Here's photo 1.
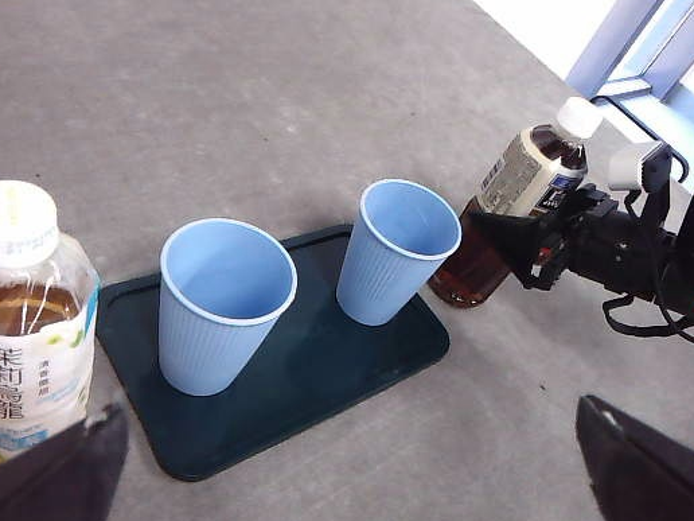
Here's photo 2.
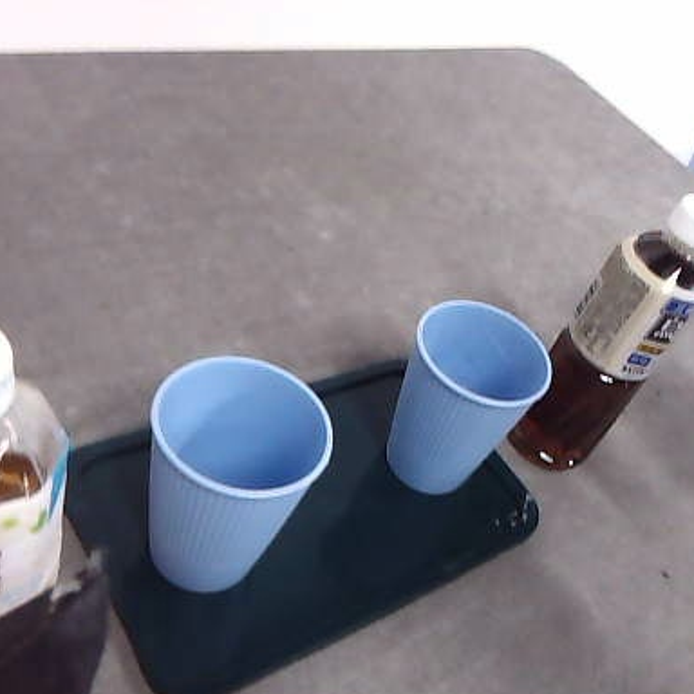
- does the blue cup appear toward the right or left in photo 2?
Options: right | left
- left
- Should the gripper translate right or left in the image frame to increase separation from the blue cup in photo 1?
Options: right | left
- right
